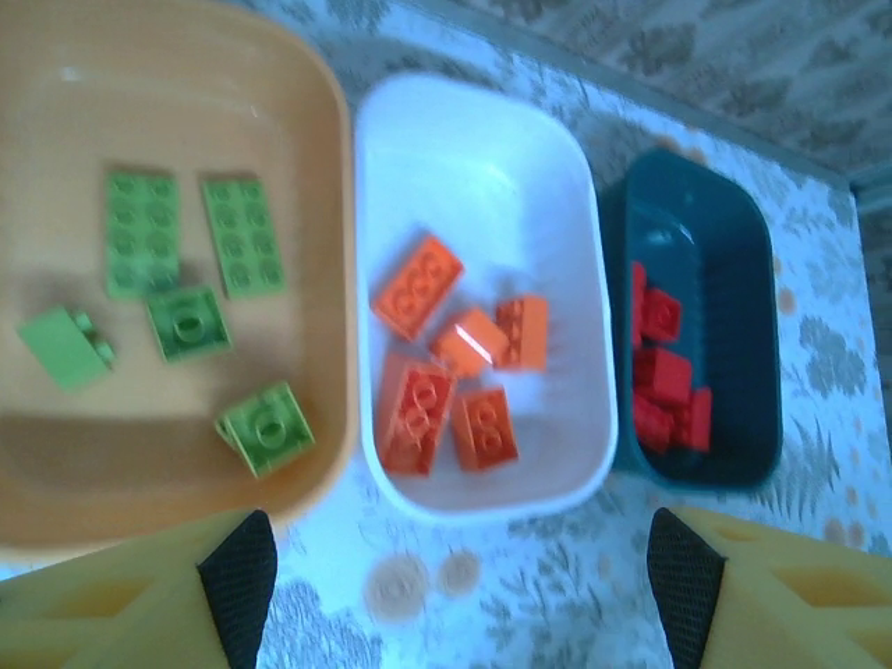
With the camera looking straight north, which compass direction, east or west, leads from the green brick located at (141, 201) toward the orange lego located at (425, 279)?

East.

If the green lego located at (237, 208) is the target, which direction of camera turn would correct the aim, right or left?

Left.

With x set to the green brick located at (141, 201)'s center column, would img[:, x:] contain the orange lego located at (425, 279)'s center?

Yes.

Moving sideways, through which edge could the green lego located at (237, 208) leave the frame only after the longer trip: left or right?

Right.

